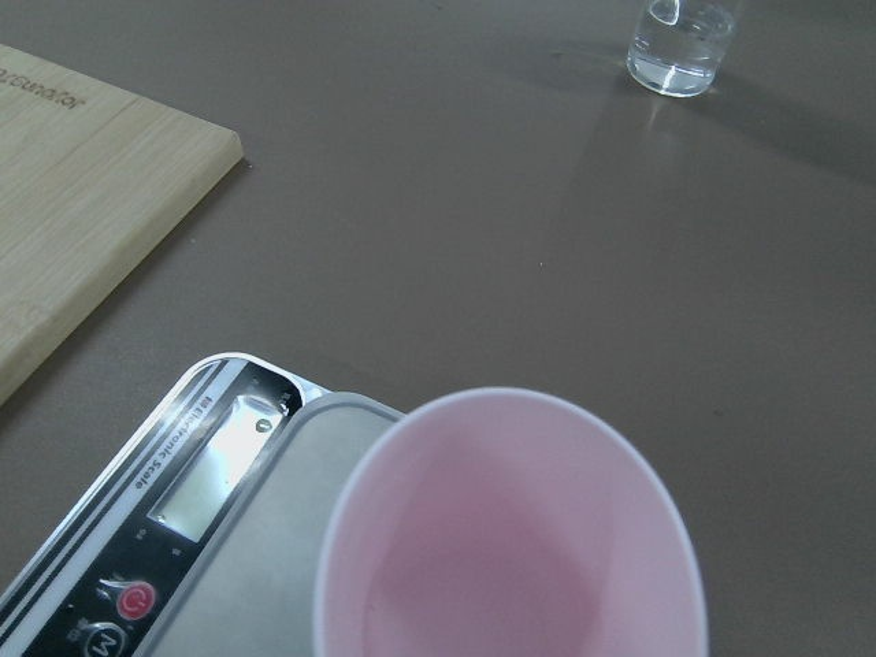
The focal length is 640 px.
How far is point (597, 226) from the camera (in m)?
0.347
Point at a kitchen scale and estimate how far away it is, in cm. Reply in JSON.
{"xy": [186, 550], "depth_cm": 21.3}
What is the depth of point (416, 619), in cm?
17.9
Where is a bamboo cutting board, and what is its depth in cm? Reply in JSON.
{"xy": [104, 164], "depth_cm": 32.0}
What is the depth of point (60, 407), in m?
0.261
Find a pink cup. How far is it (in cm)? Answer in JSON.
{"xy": [500, 527], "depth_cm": 17.1}
